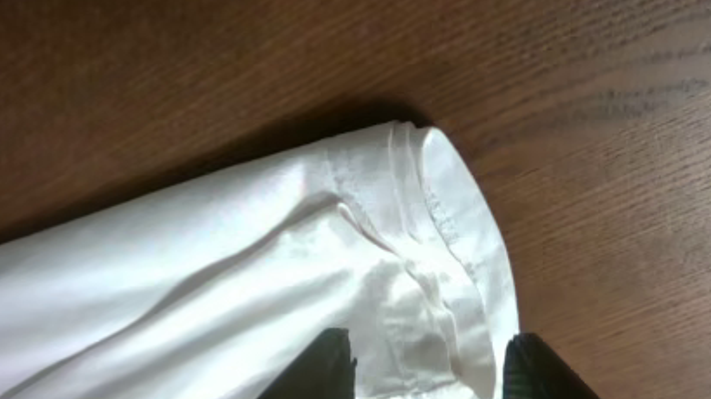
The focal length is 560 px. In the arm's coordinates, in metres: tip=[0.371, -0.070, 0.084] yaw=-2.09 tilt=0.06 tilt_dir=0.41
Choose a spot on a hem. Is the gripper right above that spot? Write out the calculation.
Hem: pixel (450, 242)
Spot straight below the gripper: (440, 161)
Error right in the picture ≈ 0.003 m
Error up in the picture ≈ -0.027 m
Picture right, in the arm's axes = (cos(yaw), sin(yaw)) = (cos(-2.09), sin(-2.09)) = (-0.496, -0.868)
Picture up, in the arm's axes = (-sin(yaw), cos(yaw)) = (0.868, -0.496)
Move = error right × picture right + error up × picture up = 0.003 × (-0.496, -0.868) + (-0.027) × (0.868, -0.496) = (-0.025, 0.011) m
Goal = tip + move = (0.371, -0.070) + (-0.025, 0.011) = (0.346, -0.059) m
Distance to move = √((-0.025)² + 0.011²) = 0.027 m
Lined up (within 0.02 m)? 0.027 ≥ 0.02, so no
